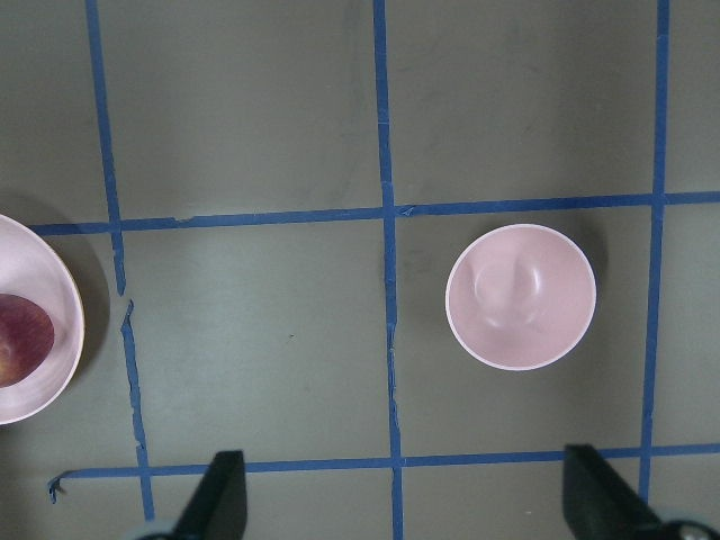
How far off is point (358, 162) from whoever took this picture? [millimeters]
450 millimeters
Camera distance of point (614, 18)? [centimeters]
42.9 centimeters
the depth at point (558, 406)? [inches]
19.1 inches
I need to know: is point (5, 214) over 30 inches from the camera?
no
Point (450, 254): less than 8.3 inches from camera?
no
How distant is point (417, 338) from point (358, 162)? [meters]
0.166 meters
